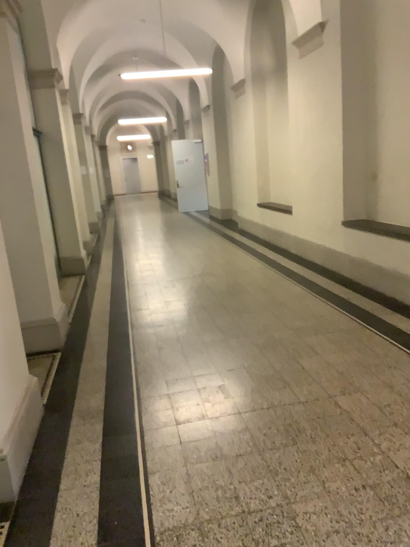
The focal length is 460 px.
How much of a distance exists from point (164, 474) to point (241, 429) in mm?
541

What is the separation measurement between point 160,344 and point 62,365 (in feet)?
2.72

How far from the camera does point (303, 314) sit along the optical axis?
14.7 ft

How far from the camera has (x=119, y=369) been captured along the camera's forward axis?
3564 millimetres

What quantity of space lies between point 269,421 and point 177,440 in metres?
0.55

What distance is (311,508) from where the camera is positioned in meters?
2.02

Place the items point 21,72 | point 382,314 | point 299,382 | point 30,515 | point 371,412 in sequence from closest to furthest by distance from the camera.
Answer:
1. point 30,515
2. point 371,412
3. point 299,382
4. point 21,72
5. point 382,314

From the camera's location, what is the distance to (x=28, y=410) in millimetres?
2701

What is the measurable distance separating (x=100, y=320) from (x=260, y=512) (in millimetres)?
3045

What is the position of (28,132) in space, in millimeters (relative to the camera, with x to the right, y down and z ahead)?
(-1483, -1135, 3852)

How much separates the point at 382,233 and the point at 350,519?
137 inches

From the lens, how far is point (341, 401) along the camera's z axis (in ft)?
9.35

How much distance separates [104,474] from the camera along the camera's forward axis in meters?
2.34

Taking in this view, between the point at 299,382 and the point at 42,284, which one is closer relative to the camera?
the point at 299,382

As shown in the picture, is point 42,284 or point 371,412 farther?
point 42,284

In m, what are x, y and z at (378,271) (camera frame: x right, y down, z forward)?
(1.89, 0.04, 4.98)

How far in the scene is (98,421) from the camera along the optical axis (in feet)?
9.47

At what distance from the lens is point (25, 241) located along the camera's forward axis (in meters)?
3.95

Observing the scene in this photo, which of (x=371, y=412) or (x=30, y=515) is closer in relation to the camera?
(x=30, y=515)

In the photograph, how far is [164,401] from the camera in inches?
119

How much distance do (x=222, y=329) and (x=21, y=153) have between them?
2312 millimetres

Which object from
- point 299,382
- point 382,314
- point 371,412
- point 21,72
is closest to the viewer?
point 371,412

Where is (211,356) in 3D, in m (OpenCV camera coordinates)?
(0.06, 0.71, 3.65)
